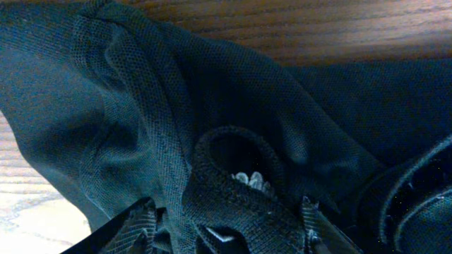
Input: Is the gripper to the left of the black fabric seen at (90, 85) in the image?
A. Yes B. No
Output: B. No
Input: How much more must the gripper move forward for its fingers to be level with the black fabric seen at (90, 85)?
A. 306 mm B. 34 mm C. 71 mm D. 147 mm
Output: B. 34 mm
